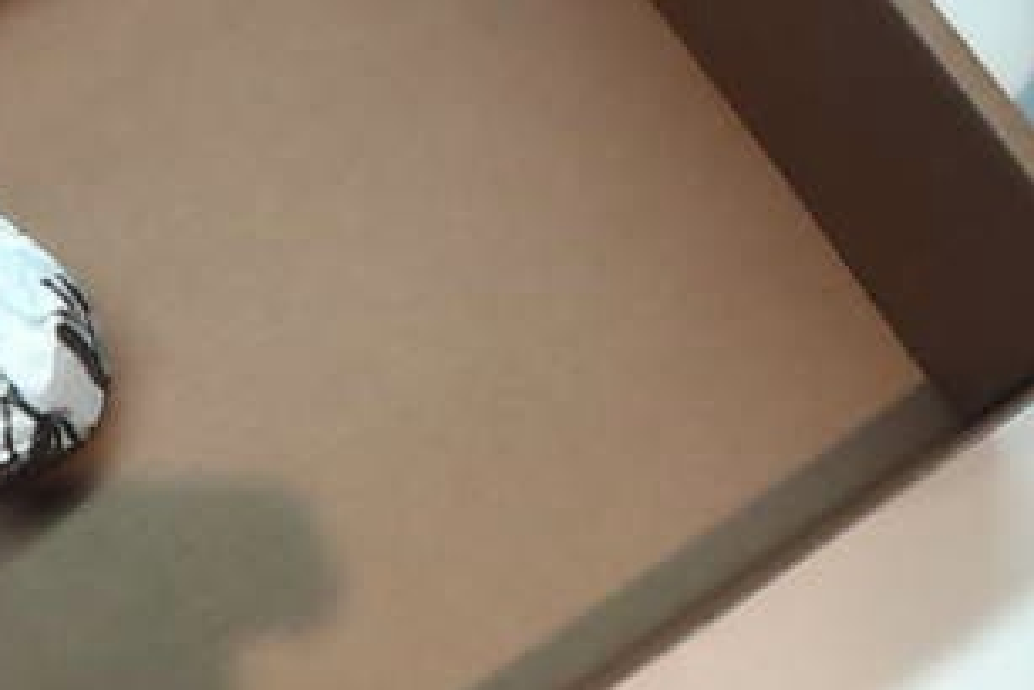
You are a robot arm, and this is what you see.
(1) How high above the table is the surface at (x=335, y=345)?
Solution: About 0.0 cm
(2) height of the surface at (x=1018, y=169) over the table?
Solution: About 5.9 cm
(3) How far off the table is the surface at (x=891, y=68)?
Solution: About 4.9 cm
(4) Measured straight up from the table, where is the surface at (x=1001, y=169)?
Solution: About 5.6 cm
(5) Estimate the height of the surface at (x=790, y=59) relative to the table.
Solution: About 2.8 cm
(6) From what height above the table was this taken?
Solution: About 26.4 cm
